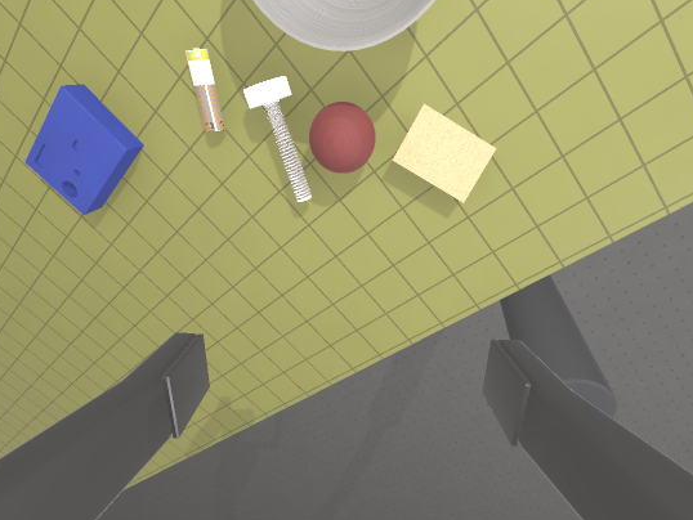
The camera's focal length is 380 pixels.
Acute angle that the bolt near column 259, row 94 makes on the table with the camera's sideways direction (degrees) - 73 deg
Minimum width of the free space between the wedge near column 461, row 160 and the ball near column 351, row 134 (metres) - 0.02 m
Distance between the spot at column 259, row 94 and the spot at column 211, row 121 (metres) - 0.07 m
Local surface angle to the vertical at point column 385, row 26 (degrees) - 25 deg
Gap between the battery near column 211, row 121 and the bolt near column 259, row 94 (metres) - 0.03 m
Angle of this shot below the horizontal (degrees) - 62 deg
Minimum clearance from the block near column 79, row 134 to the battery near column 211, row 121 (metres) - 0.08 m
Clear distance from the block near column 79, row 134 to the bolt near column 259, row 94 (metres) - 0.14 m
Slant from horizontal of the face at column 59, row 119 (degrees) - 0 deg
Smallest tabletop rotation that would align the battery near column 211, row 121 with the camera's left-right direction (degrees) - 85 deg
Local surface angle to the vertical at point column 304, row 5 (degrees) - 33 deg
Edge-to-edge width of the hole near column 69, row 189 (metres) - 0.02 m
